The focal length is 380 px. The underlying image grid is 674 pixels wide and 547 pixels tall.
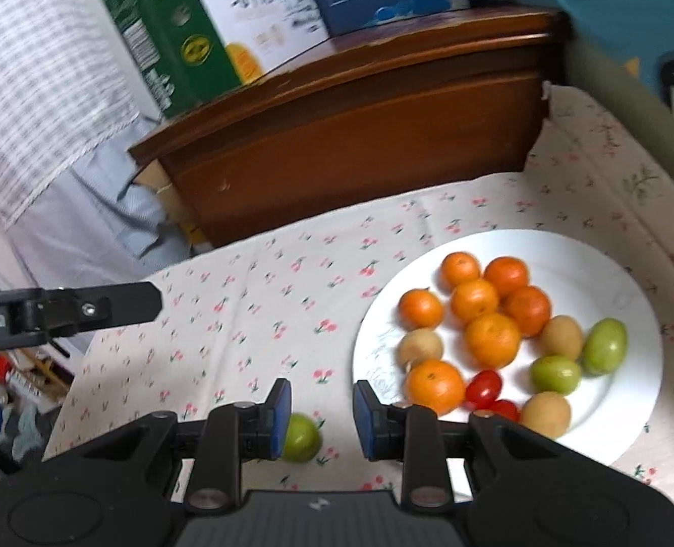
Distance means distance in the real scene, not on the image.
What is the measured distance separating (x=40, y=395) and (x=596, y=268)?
50.61 inches

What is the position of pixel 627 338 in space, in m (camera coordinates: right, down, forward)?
(0.182, 0.036, 0.179)

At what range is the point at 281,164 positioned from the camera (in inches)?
15.70

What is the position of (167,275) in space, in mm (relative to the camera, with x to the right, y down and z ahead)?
(-217, 0, 449)

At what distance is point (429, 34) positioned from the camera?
271mm

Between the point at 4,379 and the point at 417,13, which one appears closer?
the point at 417,13

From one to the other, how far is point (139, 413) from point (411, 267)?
272 millimetres

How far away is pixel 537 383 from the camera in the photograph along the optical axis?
0.593ft

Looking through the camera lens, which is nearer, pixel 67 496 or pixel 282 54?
pixel 67 496

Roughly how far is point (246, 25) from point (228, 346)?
1.097 feet

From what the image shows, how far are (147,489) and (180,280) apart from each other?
41.2cm

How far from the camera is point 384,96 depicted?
0.332 meters

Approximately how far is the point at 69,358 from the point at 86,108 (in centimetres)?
63.7

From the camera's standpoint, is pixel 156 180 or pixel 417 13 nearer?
pixel 417 13

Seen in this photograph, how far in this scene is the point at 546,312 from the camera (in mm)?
204

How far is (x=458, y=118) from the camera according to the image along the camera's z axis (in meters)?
0.335

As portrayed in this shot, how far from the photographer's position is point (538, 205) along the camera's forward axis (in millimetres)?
312

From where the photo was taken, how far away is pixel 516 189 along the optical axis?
13.08 inches

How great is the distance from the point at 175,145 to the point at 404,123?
24.9 cm

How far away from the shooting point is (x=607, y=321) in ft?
0.583

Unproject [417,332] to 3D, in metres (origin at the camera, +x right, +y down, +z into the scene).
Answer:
(0.050, 0.036, 0.224)

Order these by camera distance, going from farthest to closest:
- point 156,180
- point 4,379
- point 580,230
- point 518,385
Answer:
1. point 4,379
2. point 156,180
3. point 580,230
4. point 518,385

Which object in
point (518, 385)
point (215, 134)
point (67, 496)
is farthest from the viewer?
point (215, 134)
